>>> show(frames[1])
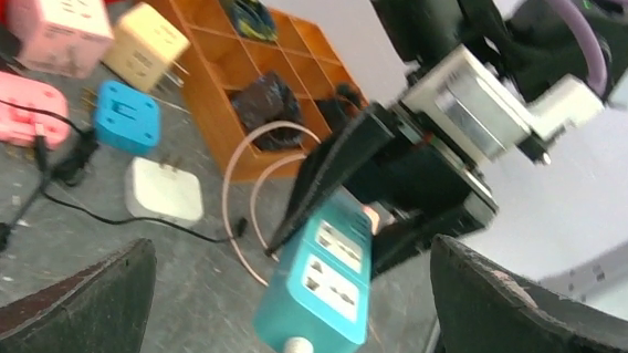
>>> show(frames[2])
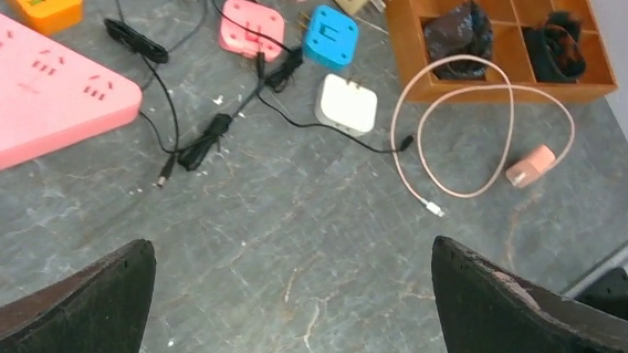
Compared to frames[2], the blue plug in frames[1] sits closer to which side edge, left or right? Left.
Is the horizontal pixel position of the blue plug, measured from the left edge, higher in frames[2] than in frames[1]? Yes.
